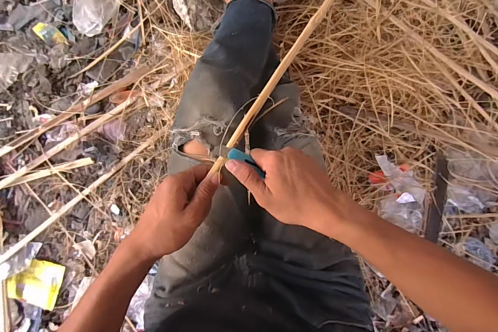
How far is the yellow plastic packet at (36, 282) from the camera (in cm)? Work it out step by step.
Edges: (6, 280), (57, 296)
Physical size: about 13.7 cm
Apparent size = sqrt((57 - 6)^2 + (296 - 280)^2) = 53 px
Focal length: about 290 px
Depth = focal length * physical size / apparent size = 290 * 13.7 / 53 = 75.0 cm
